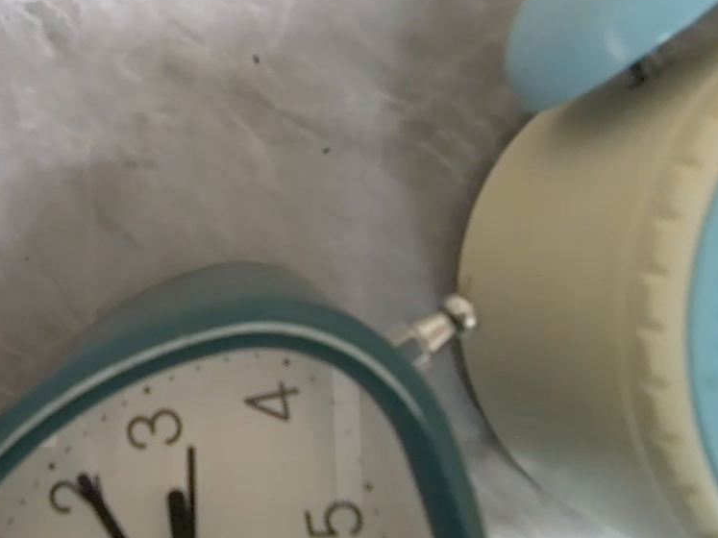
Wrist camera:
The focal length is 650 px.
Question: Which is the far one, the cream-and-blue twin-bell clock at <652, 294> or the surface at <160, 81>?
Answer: The surface at <160, 81>.

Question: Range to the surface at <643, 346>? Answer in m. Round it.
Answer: 0.09 meters.

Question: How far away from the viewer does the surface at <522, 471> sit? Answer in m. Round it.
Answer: 0.15 meters.

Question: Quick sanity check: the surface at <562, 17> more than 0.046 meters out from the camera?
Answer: Yep.

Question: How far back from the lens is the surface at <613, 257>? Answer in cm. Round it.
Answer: 10 centimeters.

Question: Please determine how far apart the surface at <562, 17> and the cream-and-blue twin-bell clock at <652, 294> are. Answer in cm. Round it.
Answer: 4 centimeters.

